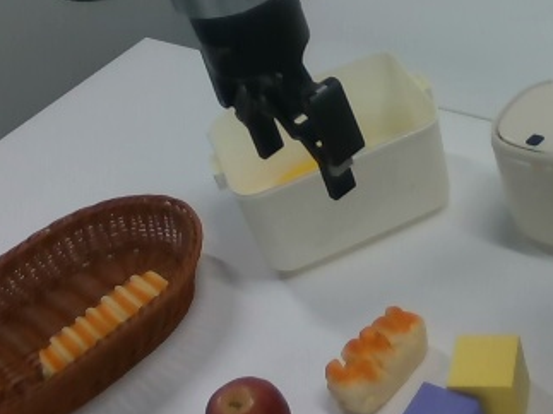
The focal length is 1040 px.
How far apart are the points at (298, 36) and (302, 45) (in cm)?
0.7
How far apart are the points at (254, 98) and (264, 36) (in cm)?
8.8
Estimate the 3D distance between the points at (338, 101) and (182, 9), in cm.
12.0
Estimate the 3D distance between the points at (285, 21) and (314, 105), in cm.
6.0
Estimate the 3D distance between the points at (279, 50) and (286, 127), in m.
0.063
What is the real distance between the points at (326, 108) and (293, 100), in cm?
3.0
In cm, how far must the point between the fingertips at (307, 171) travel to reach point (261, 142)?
4.7
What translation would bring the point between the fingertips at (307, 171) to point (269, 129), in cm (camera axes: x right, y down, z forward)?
-3.1, -3.2, 1.9
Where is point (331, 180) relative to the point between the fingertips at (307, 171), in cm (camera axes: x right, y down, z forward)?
2.2, 0.2, -5.0
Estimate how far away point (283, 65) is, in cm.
70.5
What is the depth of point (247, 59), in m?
0.694
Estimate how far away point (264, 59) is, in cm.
69.7
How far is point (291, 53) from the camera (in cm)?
70.6
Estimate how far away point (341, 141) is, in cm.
73.0
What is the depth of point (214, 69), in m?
0.713
